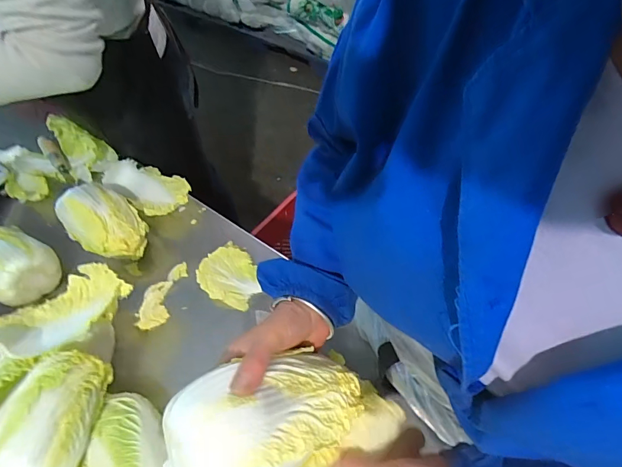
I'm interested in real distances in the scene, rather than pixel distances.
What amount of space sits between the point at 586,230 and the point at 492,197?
4.8 centimetres

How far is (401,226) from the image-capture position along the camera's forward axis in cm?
25.2

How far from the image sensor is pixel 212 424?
28.0cm

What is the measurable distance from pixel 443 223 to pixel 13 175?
828 mm

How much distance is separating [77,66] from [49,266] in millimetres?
309

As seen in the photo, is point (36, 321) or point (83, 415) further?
point (36, 321)

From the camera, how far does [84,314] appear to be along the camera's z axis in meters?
0.542

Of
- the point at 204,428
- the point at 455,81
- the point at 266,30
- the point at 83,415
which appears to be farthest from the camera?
the point at 266,30

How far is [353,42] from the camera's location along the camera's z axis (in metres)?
0.253

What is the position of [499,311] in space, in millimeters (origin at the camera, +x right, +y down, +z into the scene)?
(95, 39, 194)

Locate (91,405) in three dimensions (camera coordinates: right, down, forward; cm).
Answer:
(-25.6, 20.2, 47.4)

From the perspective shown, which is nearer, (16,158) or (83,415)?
(83,415)

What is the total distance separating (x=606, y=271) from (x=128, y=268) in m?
0.674

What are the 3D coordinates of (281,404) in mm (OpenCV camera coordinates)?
(-22, 132, 304)

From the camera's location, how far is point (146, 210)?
0.714 meters

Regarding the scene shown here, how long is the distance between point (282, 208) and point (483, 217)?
1069 millimetres

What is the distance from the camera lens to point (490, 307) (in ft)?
0.636

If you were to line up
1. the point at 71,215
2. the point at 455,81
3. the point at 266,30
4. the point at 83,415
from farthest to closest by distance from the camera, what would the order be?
the point at 266,30
the point at 71,215
the point at 83,415
the point at 455,81

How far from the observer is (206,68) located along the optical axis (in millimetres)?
2116

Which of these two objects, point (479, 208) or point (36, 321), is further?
point (36, 321)

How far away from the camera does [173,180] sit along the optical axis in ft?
2.471

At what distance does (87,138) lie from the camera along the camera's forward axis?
77.8 centimetres

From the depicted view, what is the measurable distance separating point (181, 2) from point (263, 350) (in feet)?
7.521
